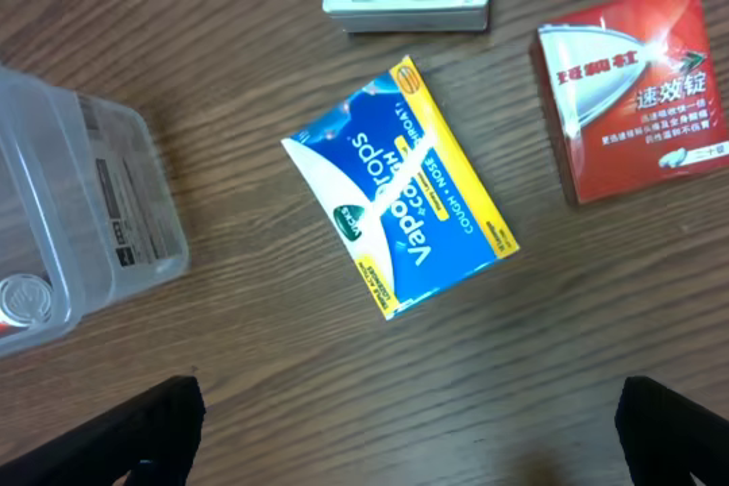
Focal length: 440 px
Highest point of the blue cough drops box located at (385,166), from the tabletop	3 cm
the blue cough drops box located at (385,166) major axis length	11 cm
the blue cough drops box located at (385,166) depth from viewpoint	22 cm
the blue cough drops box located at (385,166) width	8 cm
